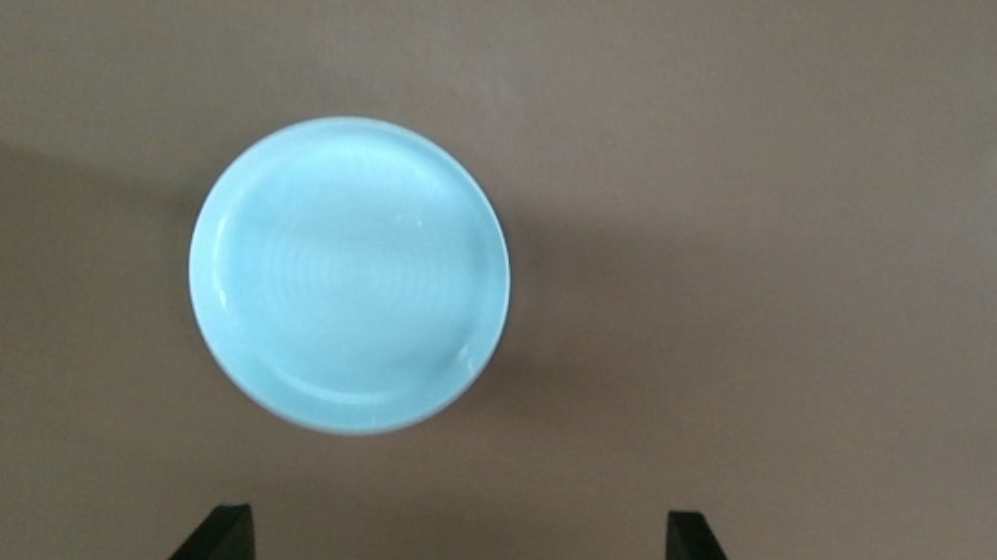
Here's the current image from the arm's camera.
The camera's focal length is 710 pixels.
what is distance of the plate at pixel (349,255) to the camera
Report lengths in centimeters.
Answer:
42.0 cm
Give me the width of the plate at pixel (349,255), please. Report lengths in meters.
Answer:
0.187 m
